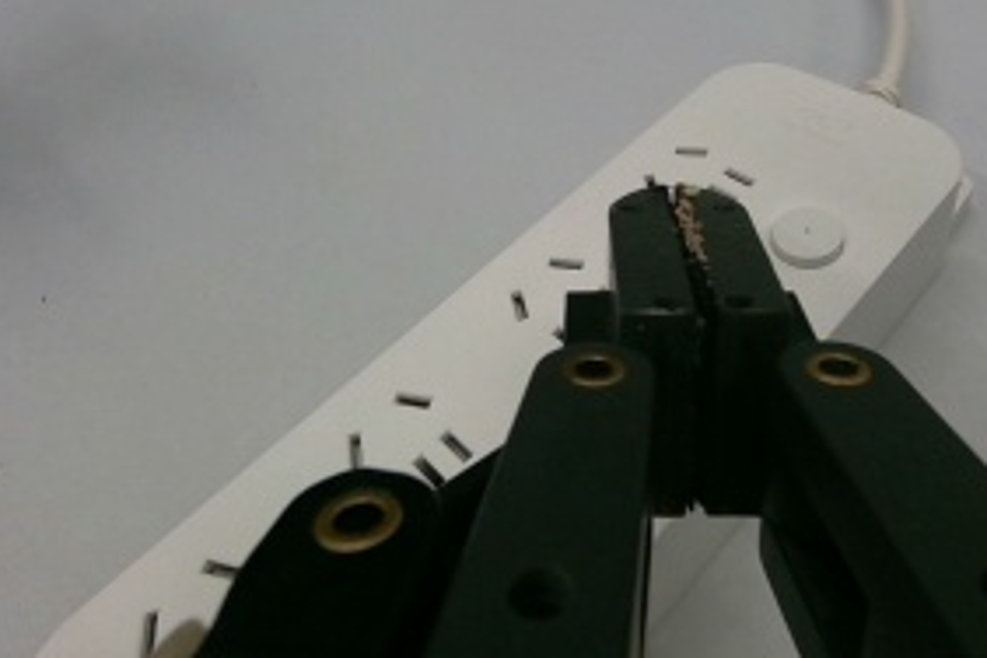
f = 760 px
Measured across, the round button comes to 15 millimeters.
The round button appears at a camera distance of 161 millimeters.
